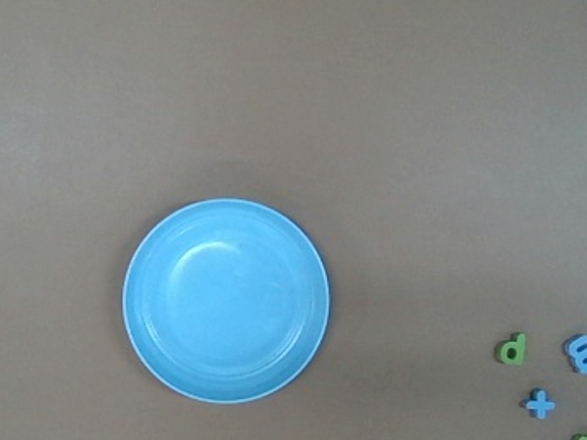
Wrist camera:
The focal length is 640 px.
Estimate the distance that separates point [62, 377] and the blue plate near [226, 300].
18.2 cm.
how far is point [13, 205] from point [193, 185] in real life
17.9 cm.
How far does the blue plate near [226, 300] lie from the point of view of this shot?
62.8 cm.
depth of point [102, 112]
61.1 cm.
Let me know the depth of point [76, 313].
61.1 cm.
Point [105, 429] from point [102, 112], distance?
31.9 cm.
depth of point [193, 185]
62.6 cm.
